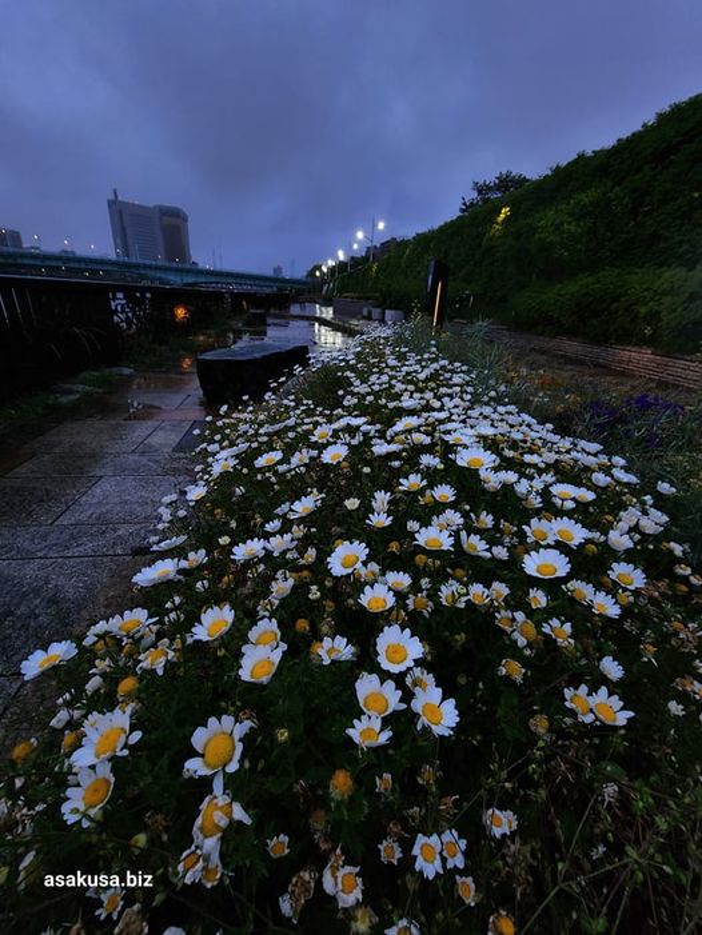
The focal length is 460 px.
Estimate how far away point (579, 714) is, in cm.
150.2
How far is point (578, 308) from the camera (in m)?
6.311
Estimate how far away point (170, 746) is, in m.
1.482
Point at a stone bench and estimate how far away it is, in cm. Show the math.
Location: (247, 368)
Edge pixels: (200, 382), (308, 351)
Size in pixels = sqrt((308 - 200)**2 + (382 - 351)**2) = 112 px
Physical size ~ 112.1 cm
Distance = focal length * physical size / size in pixels = 460 * 112.1 / 112 = 460.4 cm
